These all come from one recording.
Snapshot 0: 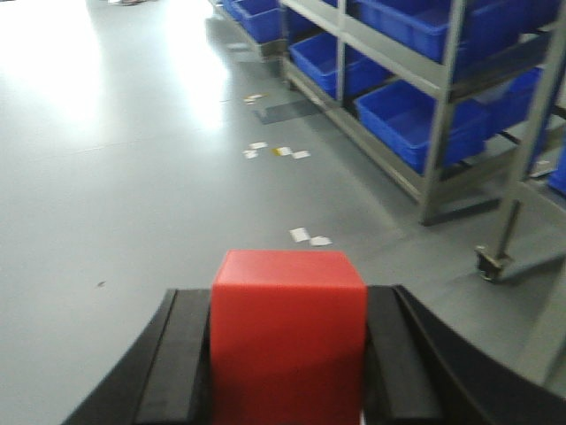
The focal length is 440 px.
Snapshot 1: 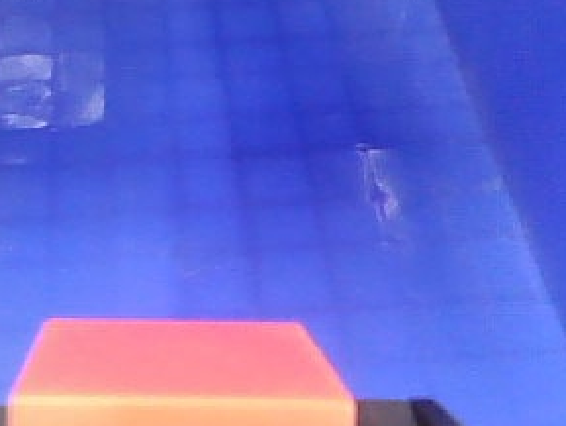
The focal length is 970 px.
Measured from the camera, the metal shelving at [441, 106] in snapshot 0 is 4.3 feet away.
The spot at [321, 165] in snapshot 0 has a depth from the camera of 6.3 feet.
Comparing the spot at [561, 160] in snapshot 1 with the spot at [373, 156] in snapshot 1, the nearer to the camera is the spot at [561, 160] in snapshot 1.
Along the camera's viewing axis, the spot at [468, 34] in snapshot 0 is 3.9 feet out.
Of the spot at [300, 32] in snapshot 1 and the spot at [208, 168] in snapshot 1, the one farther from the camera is the spot at [300, 32] in snapshot 1.
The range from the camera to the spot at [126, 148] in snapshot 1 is 1.5 feet.
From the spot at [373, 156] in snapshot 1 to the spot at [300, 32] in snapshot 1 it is 0.3 feet.
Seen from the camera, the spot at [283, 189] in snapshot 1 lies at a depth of 1.5 feet.
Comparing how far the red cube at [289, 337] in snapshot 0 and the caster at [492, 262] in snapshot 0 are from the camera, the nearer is the red cube.
